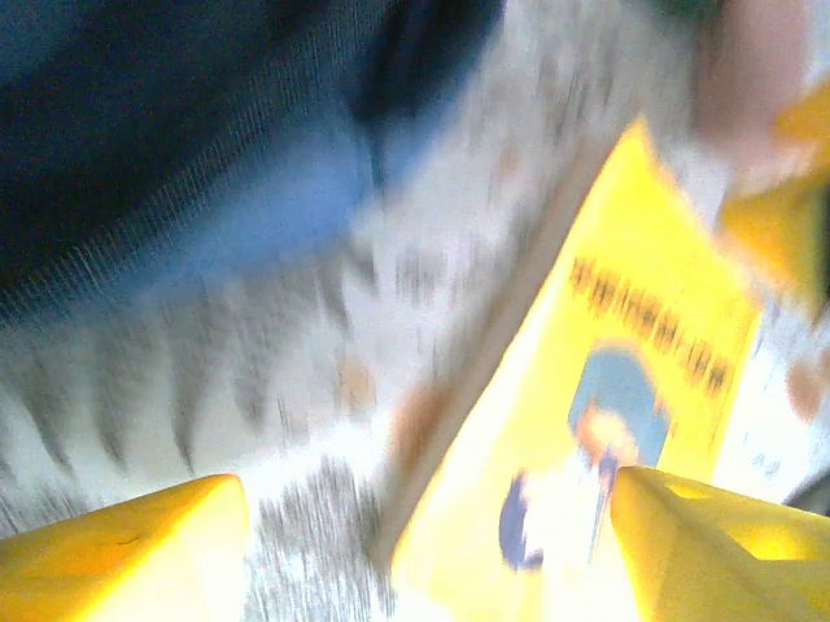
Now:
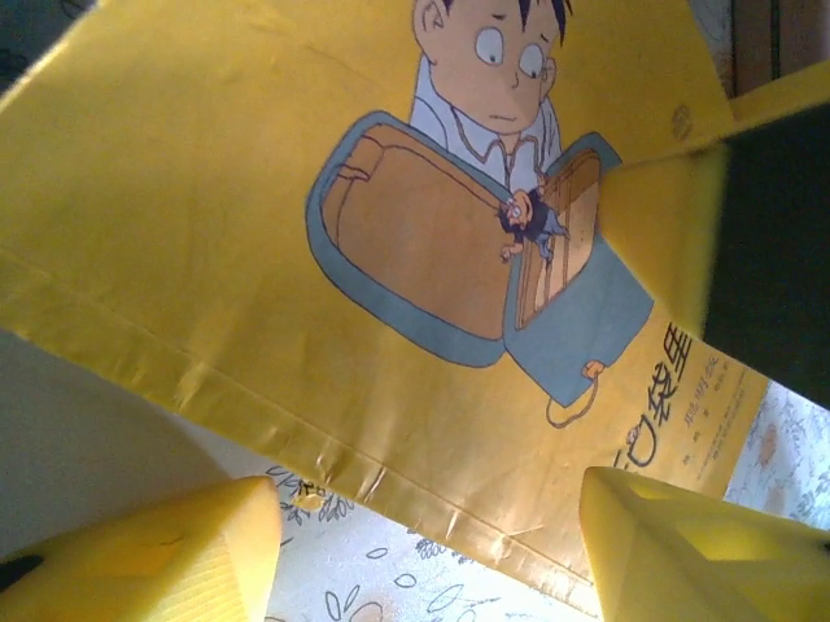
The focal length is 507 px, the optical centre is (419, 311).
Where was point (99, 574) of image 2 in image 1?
on the gripper
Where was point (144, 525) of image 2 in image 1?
on the gripper
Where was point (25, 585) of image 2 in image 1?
on the gripper
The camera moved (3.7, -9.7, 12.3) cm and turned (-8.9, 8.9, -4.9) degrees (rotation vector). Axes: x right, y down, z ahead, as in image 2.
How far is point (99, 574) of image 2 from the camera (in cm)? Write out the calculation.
Match in image 1: it moves with the camera, so can't triangulate
Depth ≈ 6.2 cm
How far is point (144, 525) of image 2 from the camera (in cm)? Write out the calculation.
Match in image 1: it moves with the camera, so can't triangulate
Depth ≈ 7.2 cm
